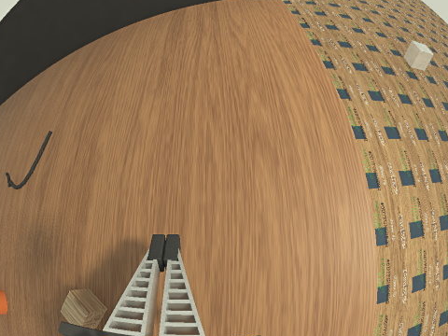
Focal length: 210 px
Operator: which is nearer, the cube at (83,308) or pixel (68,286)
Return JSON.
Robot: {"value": "cube at (83,308)"}
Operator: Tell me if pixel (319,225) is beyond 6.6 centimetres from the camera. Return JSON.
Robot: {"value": true}
